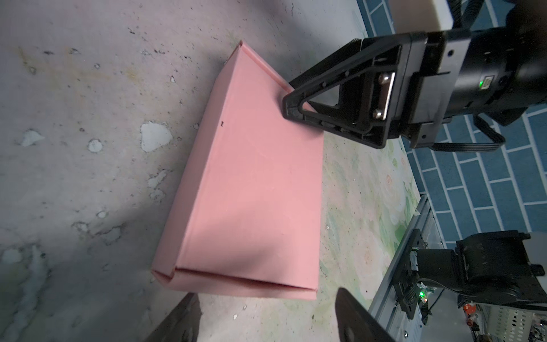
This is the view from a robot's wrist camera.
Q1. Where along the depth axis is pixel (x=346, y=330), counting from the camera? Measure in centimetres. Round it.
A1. Roughly 8 cm

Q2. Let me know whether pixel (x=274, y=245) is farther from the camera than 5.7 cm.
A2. Yes

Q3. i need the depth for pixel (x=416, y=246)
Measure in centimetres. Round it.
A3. Roughly 41 cm

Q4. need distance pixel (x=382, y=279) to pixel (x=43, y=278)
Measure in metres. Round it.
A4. Roughly 0.37 m

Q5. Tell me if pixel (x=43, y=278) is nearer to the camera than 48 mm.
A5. No

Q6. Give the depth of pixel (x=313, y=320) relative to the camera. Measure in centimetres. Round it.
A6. Roughly 19 cm

